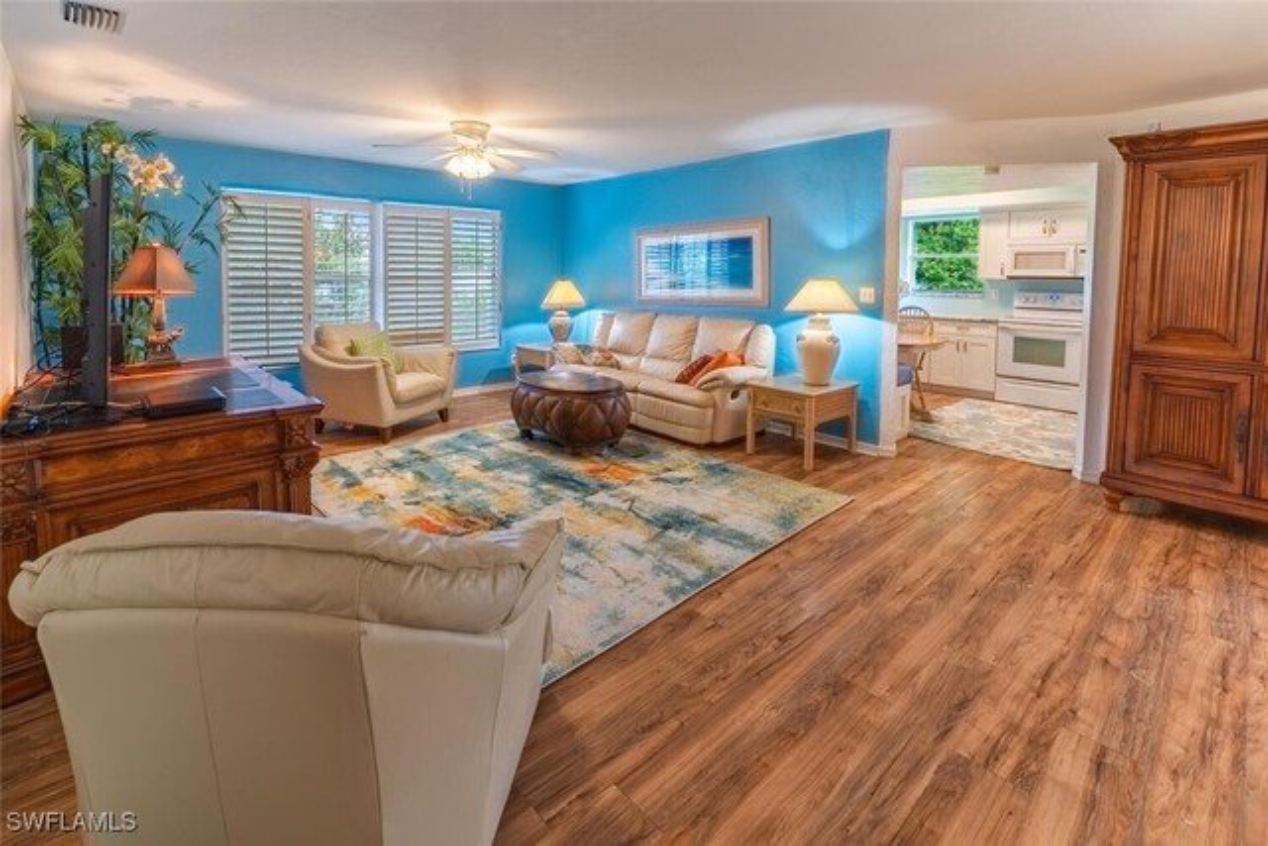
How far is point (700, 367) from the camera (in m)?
5.664
